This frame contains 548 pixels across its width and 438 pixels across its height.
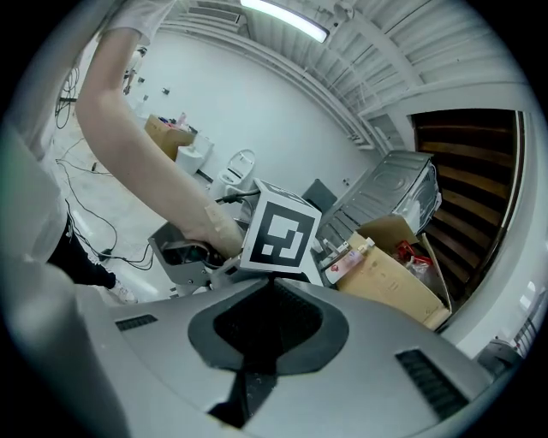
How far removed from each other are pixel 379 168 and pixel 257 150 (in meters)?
1.999

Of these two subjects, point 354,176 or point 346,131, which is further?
point 354,176

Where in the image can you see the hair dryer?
(368, 369)

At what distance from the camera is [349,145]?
2264mm

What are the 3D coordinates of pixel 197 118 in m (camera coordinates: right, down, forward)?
(-1.497, -1.910, 1.938)

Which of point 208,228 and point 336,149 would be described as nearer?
point 208,228

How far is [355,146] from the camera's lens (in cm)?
227.7

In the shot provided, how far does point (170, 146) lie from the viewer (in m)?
1.640

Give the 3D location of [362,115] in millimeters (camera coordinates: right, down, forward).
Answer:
(1363, -1571, 1459)

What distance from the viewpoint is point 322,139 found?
2.220 m

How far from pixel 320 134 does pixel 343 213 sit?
1889mm

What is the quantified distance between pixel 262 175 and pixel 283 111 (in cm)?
129.4

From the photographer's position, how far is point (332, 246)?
565 millimetres

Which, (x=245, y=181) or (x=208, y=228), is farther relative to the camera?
(x=245, y=181)

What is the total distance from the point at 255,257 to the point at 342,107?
8.424 feet

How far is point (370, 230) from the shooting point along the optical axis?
0.602 meters

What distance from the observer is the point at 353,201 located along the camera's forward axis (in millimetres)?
1114

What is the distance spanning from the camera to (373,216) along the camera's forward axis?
836mm
